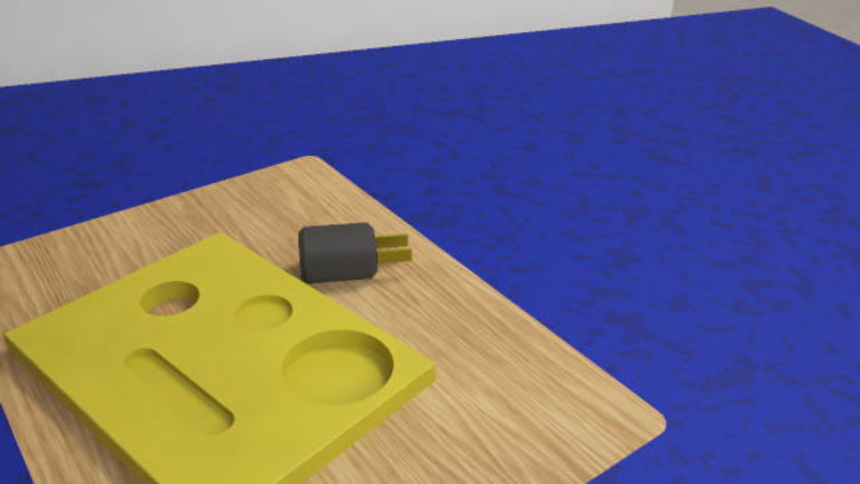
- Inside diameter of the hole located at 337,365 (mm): 44 millimeters
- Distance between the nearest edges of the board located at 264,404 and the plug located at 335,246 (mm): 5 millimeters
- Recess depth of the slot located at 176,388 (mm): 3 millimeters
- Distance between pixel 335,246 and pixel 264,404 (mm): 91 millimeters
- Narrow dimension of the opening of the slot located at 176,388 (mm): 13 millimeters
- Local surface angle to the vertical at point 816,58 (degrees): 90°
